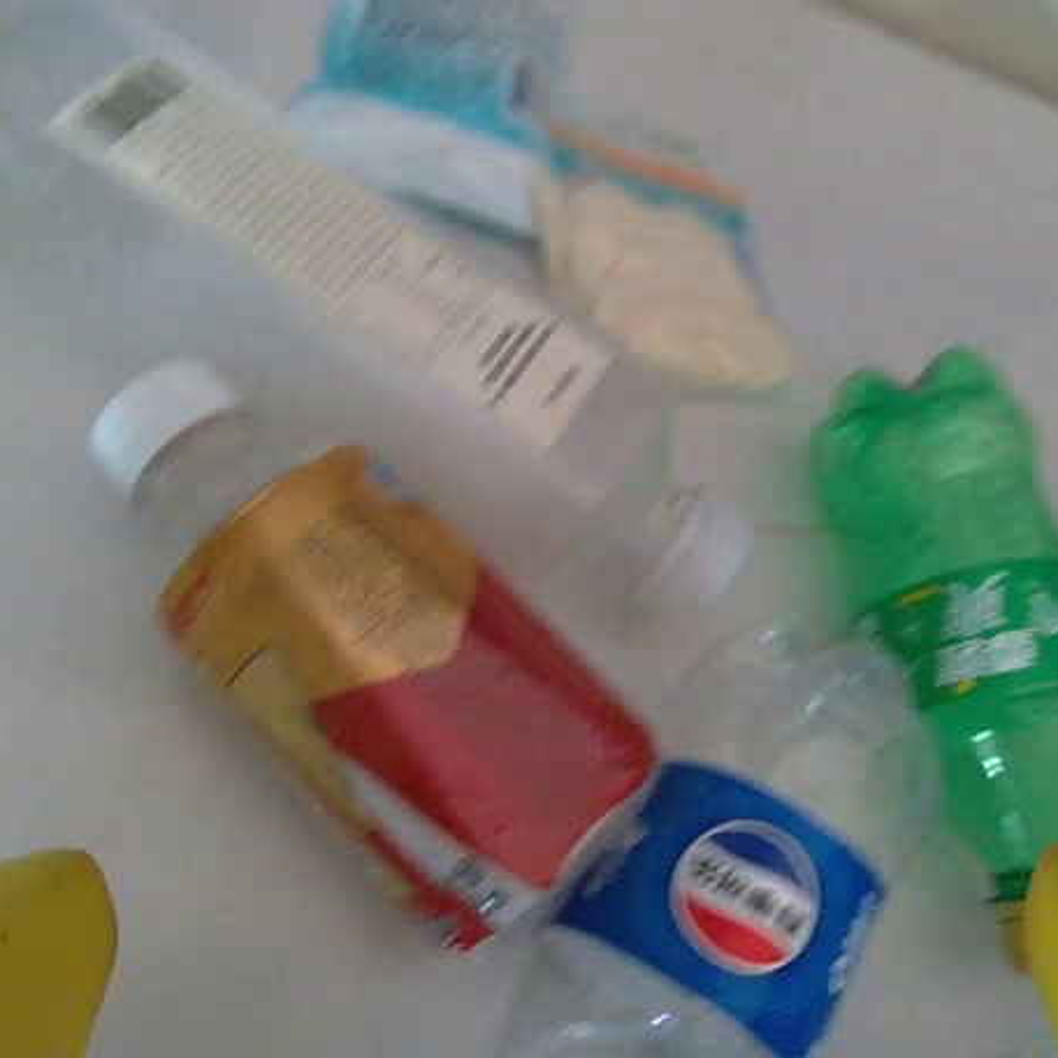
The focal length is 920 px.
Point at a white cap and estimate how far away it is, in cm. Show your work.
Pixel: (175, 395)
Opposite edges: (97, 464), (216, 371)
Size in the image = sqrt((216 - 97)**2 + (464 - 371)**2) = 151 px
Actual size ~ 3.1 cm
Distance = focal length * actual size / size in the image = 920 * 3.1 / 151 = 18.9 cm
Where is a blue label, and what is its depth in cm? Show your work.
Pixel: (727, 892)
Opposite edges: (686, 989), (801, 812)
Size in the image = sqrt((801 - 686)**2 + (989 - 812)**2) = 211 px
Actual size ~ 3.9 cm
Distance = focal length * actual size / size in the image = 920 * 3.9 / 211 = 17.0 cm
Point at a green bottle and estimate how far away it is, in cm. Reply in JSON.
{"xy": [959, 562], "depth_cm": 22.4}
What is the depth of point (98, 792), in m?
0.190
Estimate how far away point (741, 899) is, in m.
0.166
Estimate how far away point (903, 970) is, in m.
0.230
